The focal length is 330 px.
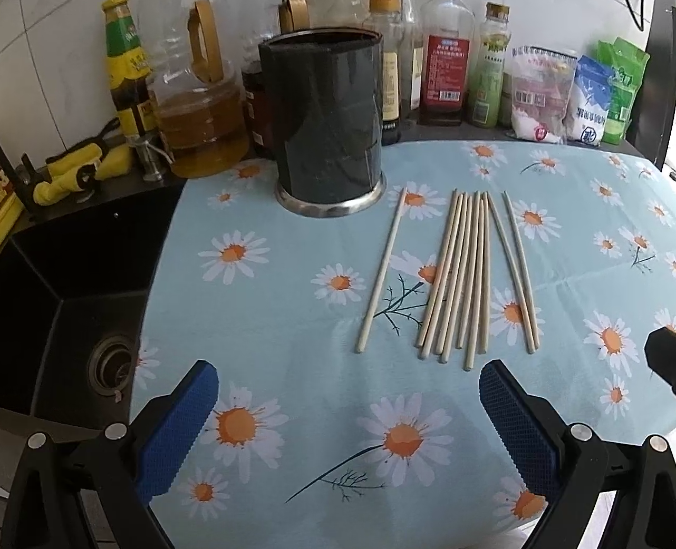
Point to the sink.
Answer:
[48,309]

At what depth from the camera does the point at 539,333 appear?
0.217m

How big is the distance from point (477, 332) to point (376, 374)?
0.270 ft

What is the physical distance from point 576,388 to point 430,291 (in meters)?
0.143

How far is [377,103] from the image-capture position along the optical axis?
0.248m

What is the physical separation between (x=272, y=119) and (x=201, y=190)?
142 millimetres

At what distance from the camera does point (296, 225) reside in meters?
0.304

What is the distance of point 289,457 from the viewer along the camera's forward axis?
0.175m

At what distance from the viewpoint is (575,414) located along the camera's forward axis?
172mm

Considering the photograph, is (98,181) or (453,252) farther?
(98,181)

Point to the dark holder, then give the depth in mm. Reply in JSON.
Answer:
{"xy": [330, 125], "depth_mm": 242}

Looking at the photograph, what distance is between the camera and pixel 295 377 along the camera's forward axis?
20.9 cm

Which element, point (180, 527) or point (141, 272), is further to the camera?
point (141, 272)

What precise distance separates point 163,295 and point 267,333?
0.107 metres

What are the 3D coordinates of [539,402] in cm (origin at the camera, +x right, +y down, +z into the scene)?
(5.9, 3.8, 7.7)

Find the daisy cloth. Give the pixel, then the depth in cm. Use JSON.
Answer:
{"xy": [296, 457], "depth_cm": 17.5}

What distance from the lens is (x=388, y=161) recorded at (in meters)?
0.369

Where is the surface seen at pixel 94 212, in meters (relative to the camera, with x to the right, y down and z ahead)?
(-0.353, -0.089, 0.368)

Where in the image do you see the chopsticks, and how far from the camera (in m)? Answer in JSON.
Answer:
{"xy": [459, 277], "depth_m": 0.253}

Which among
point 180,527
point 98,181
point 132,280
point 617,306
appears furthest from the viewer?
point 132,280

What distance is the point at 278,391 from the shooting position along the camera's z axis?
0.667ft
